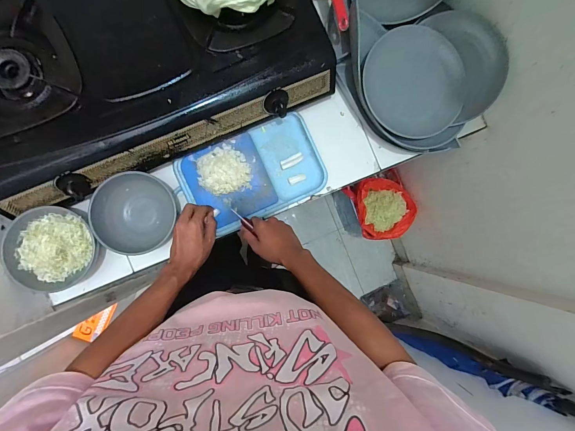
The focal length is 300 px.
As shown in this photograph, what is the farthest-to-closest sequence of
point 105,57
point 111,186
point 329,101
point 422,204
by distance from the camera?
point 422,204, point 329,101, point 111,186, point 105,57

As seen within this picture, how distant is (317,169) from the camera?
0.691m

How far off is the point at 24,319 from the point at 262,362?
513mm

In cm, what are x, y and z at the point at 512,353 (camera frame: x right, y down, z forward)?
(70.4, 43.3, 94.5)

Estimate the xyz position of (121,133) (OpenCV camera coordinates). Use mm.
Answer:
(-302, -150, 549)

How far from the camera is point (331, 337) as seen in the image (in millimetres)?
362

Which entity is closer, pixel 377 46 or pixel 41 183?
pixel 41 183

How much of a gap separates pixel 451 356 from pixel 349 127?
2.860 feet

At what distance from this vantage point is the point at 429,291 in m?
1.308

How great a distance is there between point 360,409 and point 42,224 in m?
0.648

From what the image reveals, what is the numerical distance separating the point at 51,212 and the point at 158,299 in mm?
317

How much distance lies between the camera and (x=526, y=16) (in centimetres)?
58.9

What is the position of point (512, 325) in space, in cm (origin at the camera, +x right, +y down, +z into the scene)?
(65.9, 32.0, 88.2)

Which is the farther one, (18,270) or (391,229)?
(391,229)

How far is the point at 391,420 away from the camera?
0.854 ft

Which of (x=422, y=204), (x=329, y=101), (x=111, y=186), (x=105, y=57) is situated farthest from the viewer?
(x=422, y=204)

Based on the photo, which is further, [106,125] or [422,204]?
[422,204]

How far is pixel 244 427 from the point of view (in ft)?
0.834

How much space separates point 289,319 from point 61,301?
1.790ft

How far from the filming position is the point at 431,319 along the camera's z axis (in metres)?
1.353

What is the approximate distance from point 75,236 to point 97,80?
11.75 inches

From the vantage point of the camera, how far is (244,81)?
0.574 m

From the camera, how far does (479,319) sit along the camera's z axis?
3.364 ft
